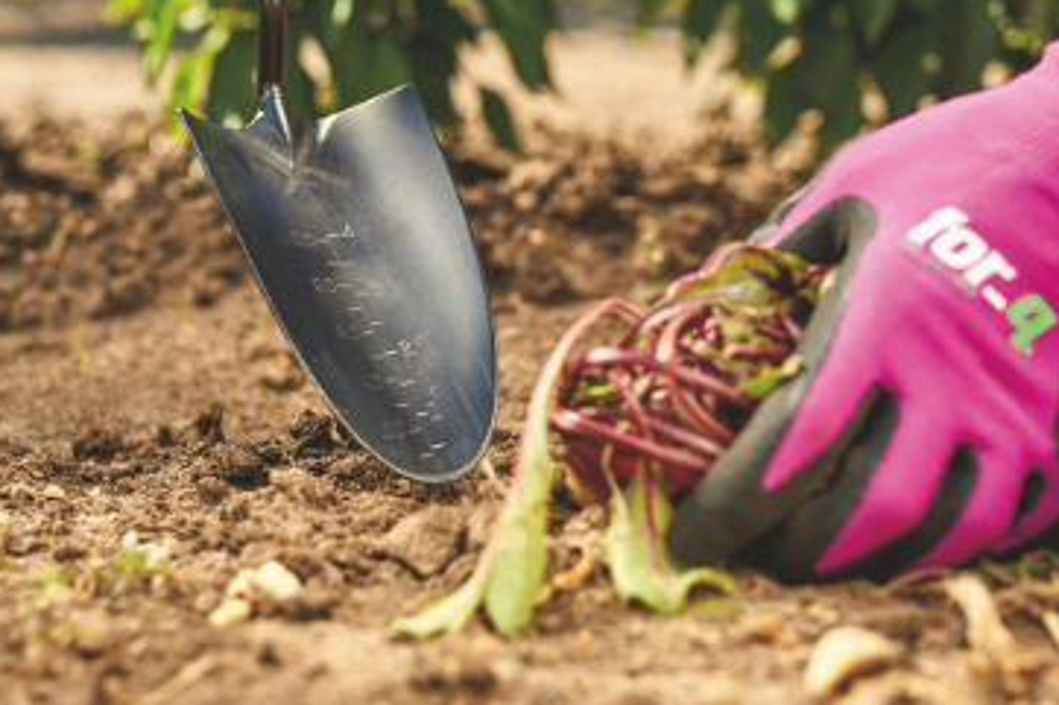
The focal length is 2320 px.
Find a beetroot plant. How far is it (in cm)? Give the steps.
Pixel: (639, 431)
Opposite edges: (437, 633), (782, 253)
Span in the image = √((782 − 437)² + (633 − 253)²) = 513 px
Real span ≈ 15.4 cm
Distance from the camera = focal length × real span ÷ span in the image = 2320 × 15.4 ÷ 513 = 69.6 cm
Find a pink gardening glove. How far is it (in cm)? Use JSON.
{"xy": [987, 296], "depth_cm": 68.3}
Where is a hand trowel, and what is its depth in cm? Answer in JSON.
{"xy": [352, 241], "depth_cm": 81.6}
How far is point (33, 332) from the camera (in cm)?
105.5
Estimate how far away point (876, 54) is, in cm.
117.9
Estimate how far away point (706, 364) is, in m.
0.704
